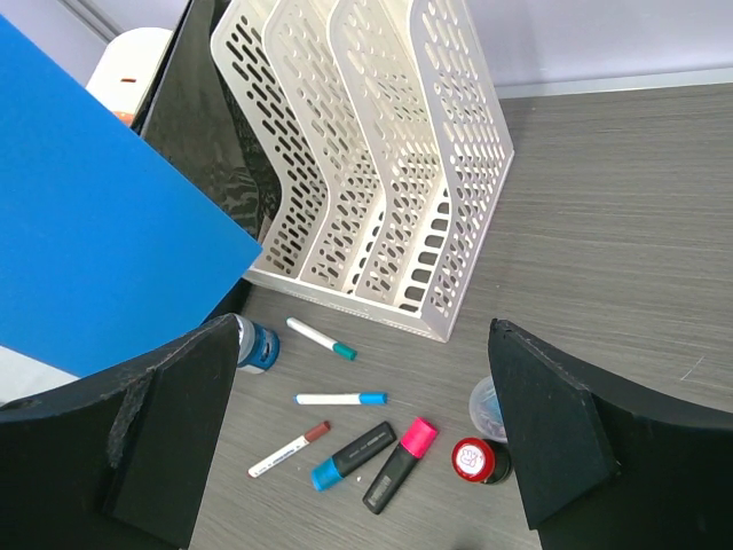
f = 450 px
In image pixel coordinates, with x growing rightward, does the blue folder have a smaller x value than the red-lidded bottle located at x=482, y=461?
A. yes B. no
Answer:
A.
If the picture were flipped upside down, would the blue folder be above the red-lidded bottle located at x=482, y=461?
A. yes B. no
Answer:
B.
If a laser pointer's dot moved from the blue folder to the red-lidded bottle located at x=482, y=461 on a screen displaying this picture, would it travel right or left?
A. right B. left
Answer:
A.
